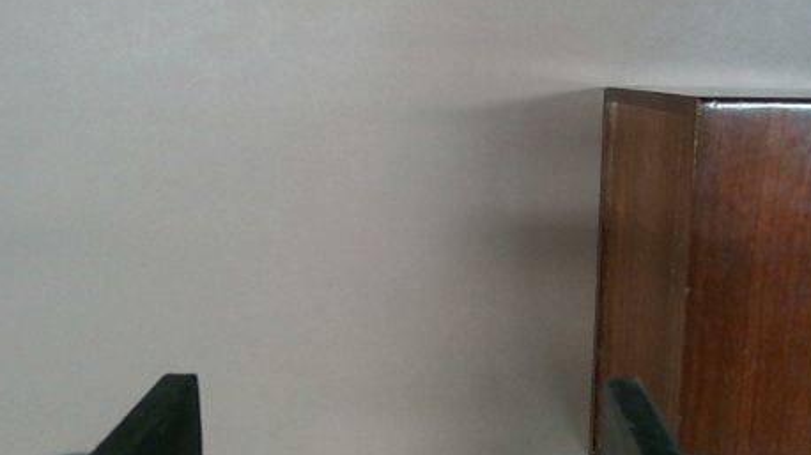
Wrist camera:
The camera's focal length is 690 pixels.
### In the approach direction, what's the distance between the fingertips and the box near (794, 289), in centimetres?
23.9 cm

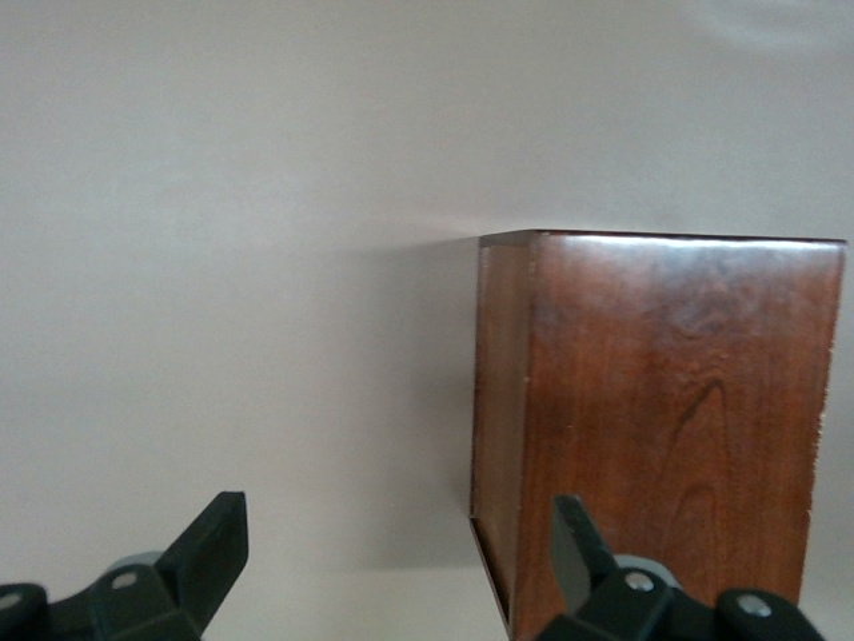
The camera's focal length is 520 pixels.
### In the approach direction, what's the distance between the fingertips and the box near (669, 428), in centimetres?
24.9 cm

